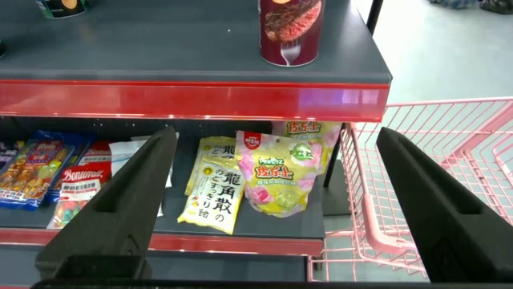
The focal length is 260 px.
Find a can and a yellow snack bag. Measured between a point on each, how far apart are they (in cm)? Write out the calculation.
Can: pixel (291, 17), depth ≈ 24.2 cm
Yellow snack bag: pixel (212, 204), depth ≈ 61.6 cm
Gap in the image plane ≈ 28.7 cm
Depth gap = 61.6 - 24.2 = 37.4 cm
Total distance = sqrt(gap in the image plane^2 + depth gap^2) = sqrt(28.7^2 + 37.4^2) = 47.1 cm
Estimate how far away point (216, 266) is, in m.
0.93
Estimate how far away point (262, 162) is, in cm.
53.5
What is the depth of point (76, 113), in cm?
29.1
